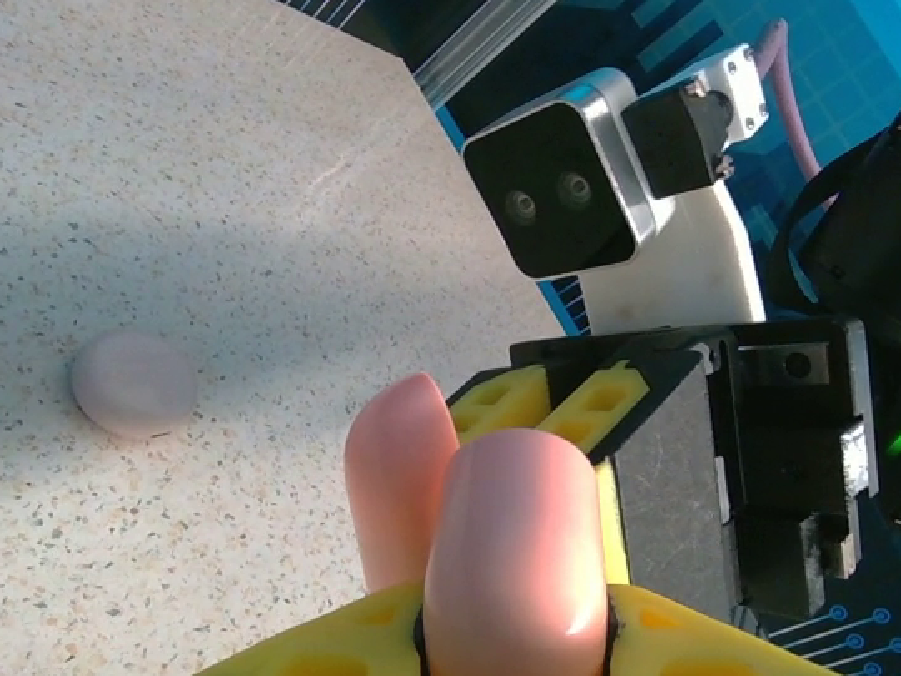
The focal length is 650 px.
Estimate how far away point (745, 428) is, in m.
0.152
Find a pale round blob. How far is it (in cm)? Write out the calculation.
Pixel: (134, 383)
Opposite edges: (133, 332), (133, 440)
Apparent span = 440 - 332 = 108 px
Real span ≈ 4.7 cm
Distance from the camera = focal length · real span / apparent span = 650 · 4.7 / 108 = 28.3 cm
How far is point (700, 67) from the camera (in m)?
0.151
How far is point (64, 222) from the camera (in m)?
0.298
